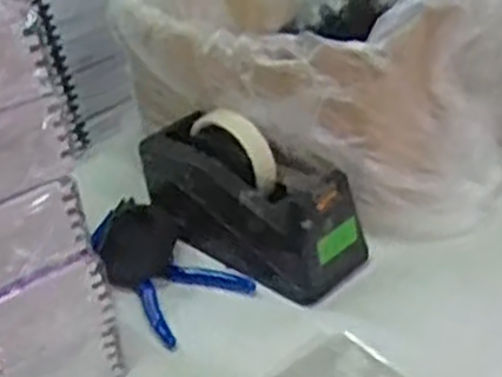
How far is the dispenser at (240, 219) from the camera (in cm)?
71.4
